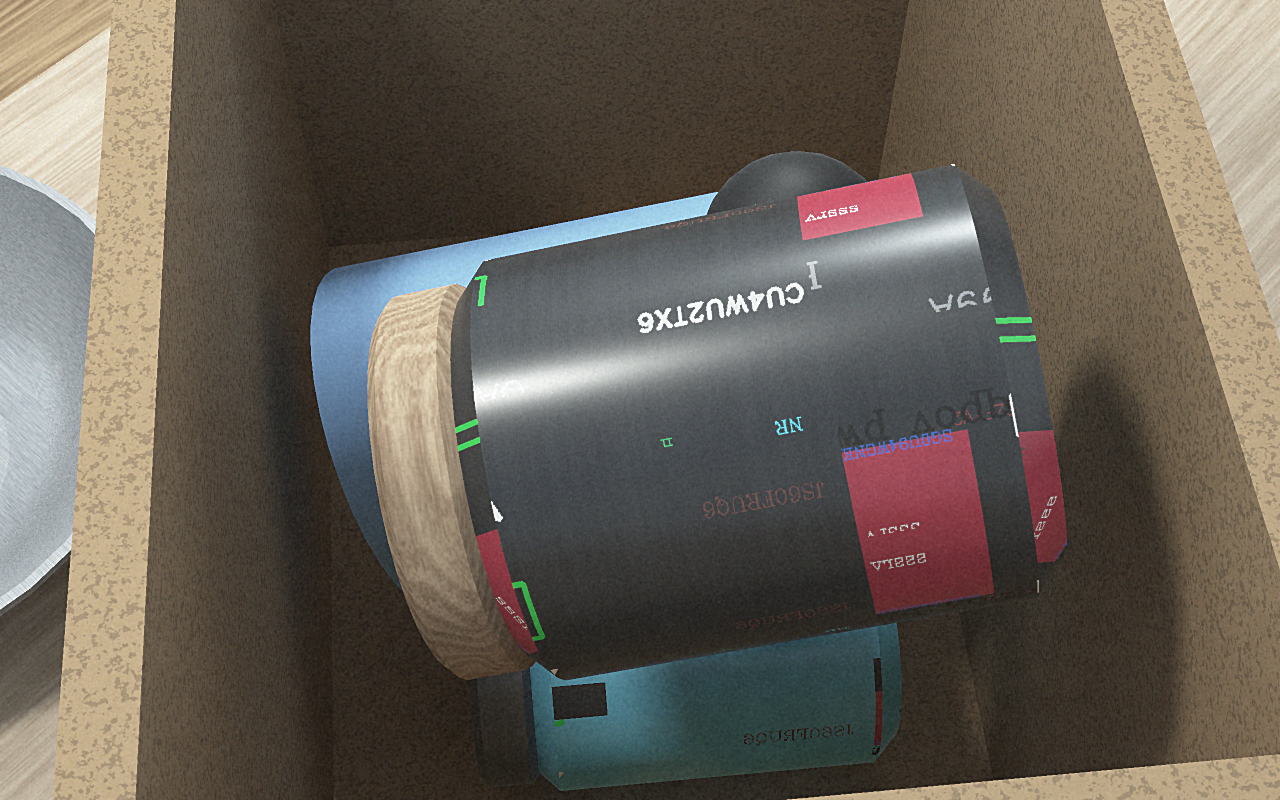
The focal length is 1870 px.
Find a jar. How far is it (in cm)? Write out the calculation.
Pixel: (719, 433)
Edges: (380, 504), (1041, 371)
Apparent size = sqrt((1041 - 380)**2 + (504 - 371)**2) = 674 px
Actual size ~ 11.1 cm
Depth = focal length * actual size / apparent size = 1870 * 11.1 / 674 = 30.8 cm
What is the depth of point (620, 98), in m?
0.552
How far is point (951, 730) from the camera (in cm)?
51.0
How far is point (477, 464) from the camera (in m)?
0.310
